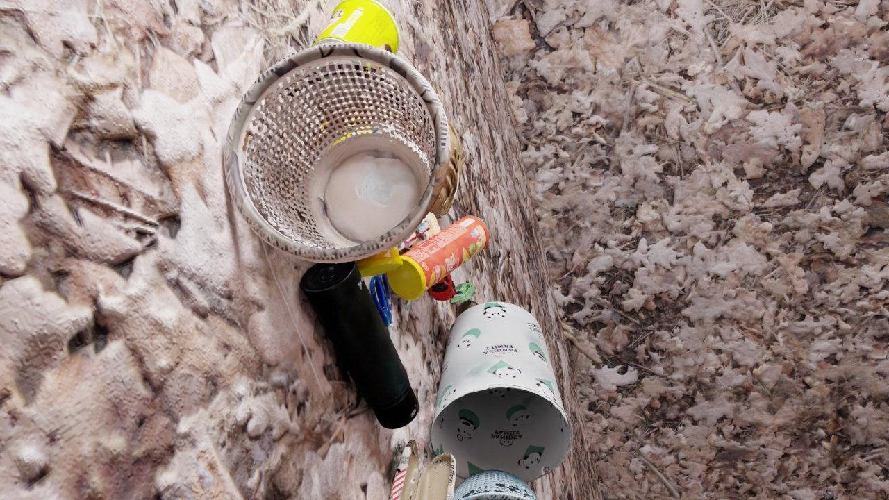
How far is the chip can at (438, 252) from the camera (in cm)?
105.5
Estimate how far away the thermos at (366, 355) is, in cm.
80.2
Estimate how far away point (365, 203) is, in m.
0.814
